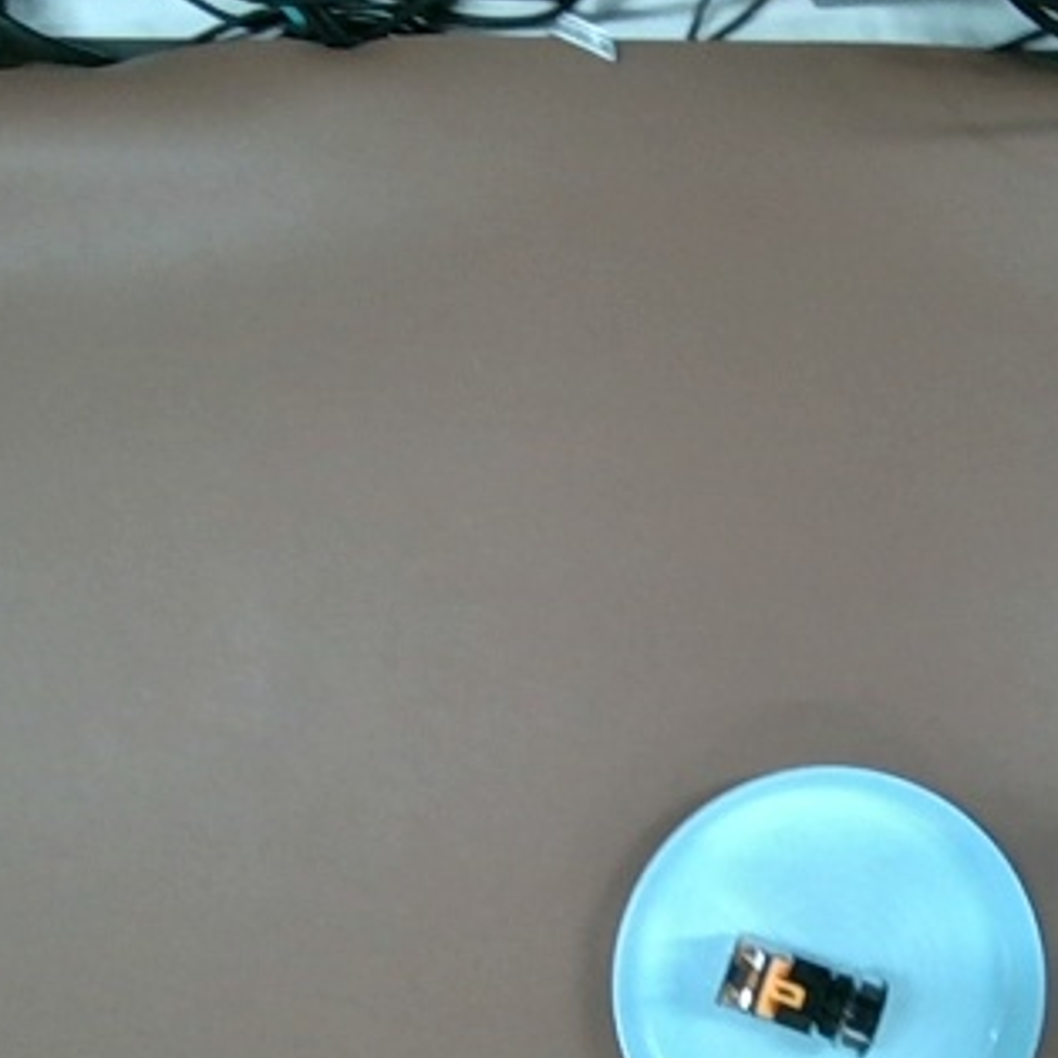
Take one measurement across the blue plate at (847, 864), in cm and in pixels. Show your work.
Physical size ≈ 18.4 cm
Edges: (614, 987), (1042, 987)
Size in the image = 1042 − 614 = 428 px
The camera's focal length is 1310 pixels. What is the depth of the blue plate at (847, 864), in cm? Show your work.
Depth = focal length × physical size ÷ size in the image = 1310 × 18.4 ÷ 428 = 56.3 cm
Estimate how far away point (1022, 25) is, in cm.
59.6
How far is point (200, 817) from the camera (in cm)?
56.2
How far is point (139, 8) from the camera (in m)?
0.571
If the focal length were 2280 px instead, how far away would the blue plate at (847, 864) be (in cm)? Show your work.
Depth = focal length × physical size ÷ size in the image = 2280 × 18.4 ÷ 428 = 98.0 cm
